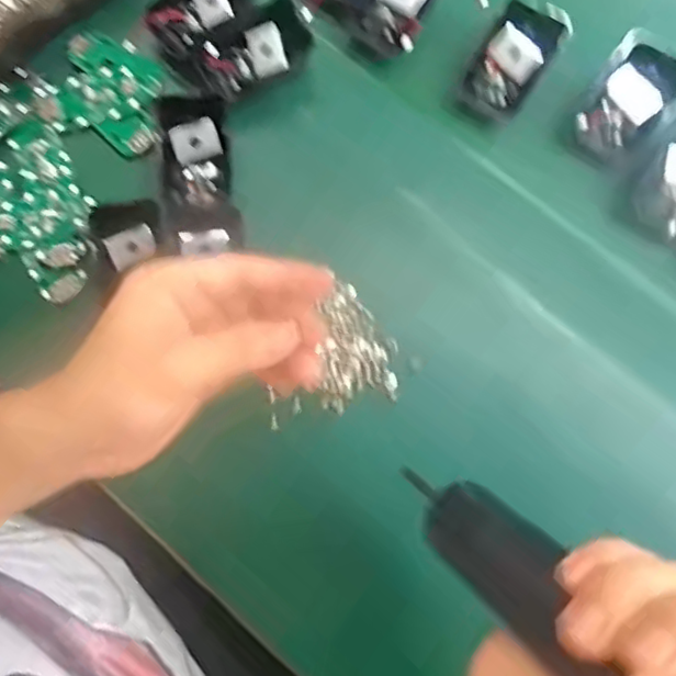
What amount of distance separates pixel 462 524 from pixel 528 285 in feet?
0.709

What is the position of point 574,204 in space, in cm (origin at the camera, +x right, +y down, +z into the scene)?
(15.1, -8.9, 45.3)

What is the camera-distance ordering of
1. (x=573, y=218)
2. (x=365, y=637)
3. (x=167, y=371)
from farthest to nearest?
(x=573, y=218), (x=365, y=637), (x=167, y=371)

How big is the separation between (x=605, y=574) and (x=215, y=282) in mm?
181

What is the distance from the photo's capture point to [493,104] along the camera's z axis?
431mm

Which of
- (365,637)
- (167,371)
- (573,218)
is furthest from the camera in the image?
(573,218)

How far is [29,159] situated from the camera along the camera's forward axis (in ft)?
1.296

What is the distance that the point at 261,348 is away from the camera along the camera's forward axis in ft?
0.965

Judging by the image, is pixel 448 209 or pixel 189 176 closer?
pixel 189 176

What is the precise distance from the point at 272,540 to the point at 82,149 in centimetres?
26.5

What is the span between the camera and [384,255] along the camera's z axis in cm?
46.5

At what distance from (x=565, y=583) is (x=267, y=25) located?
1.076ft

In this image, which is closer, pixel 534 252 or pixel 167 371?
pixel 167 371

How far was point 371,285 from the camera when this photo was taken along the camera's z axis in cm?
46.6

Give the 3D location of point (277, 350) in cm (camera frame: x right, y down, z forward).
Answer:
(-2.8, 0.5, 29.9)

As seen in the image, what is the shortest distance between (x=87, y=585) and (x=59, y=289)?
0.582ft

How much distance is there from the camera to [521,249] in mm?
462

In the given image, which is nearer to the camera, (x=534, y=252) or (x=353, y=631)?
(x=353, y=631)

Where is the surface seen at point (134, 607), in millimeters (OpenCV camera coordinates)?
(-123, 159, 414)

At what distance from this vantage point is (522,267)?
18.23 inches

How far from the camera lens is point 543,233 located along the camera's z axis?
0.459m

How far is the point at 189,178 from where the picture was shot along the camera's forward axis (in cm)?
39.9

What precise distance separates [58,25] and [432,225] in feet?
0.928
